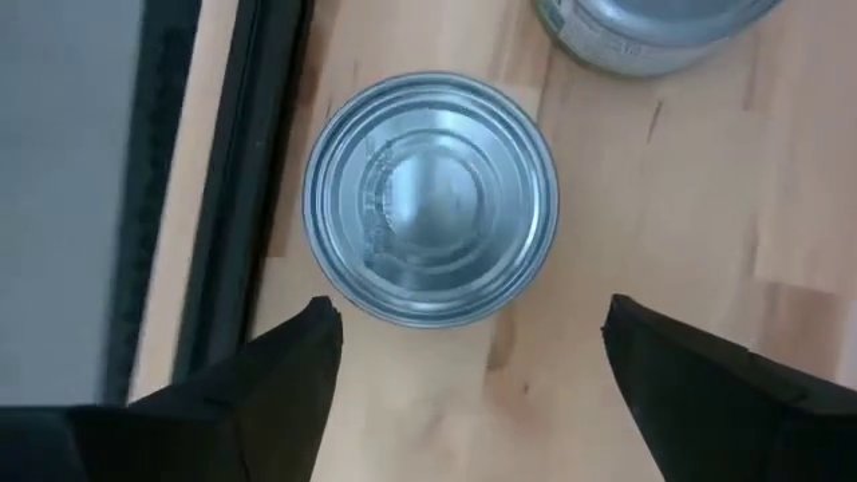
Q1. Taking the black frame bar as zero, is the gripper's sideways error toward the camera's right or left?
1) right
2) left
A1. 1

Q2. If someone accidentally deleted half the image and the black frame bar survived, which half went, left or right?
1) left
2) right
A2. 2

